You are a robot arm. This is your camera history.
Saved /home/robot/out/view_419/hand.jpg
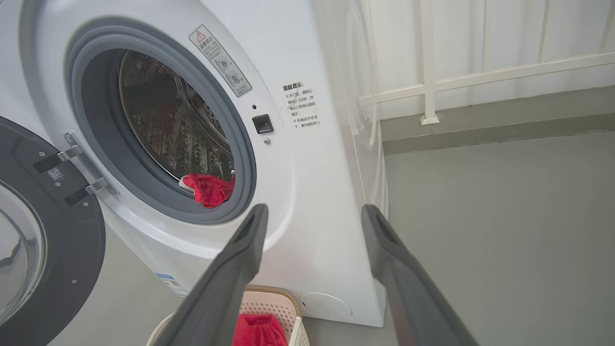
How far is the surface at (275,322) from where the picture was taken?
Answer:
0.454 metres
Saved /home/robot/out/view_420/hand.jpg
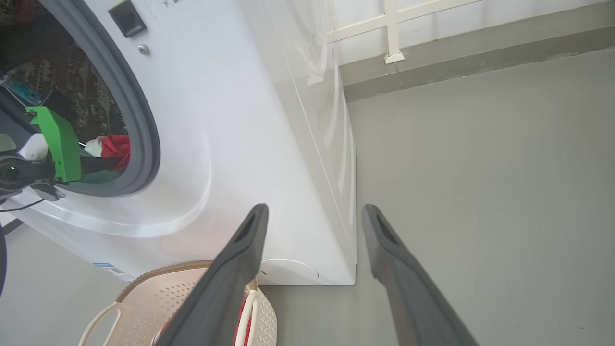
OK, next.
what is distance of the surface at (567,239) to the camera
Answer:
0.338 metres
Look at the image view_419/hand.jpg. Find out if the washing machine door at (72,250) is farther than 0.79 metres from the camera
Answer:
no
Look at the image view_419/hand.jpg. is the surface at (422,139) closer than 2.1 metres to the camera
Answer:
yes
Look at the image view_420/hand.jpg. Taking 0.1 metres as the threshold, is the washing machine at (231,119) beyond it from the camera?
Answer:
yes
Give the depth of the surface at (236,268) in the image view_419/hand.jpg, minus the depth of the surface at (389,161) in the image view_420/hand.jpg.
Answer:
-0.521 metres
